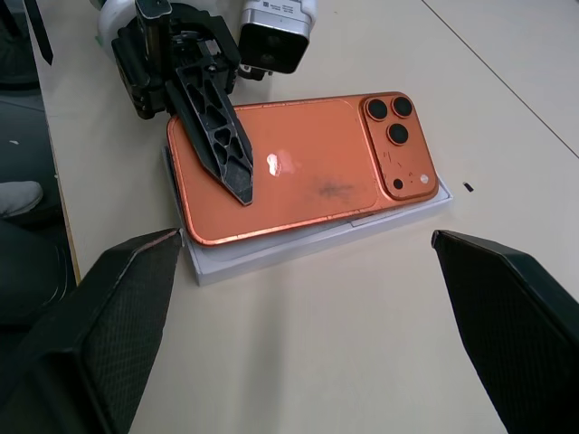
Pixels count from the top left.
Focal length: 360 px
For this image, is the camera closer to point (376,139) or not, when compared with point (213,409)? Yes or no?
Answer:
no
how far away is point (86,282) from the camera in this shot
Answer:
65 mm
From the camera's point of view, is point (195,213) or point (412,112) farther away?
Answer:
point (412,112)
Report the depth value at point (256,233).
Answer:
202 mm
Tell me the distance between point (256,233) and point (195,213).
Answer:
35 mm
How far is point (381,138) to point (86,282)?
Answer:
216 mm
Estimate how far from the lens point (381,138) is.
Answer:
244 mm
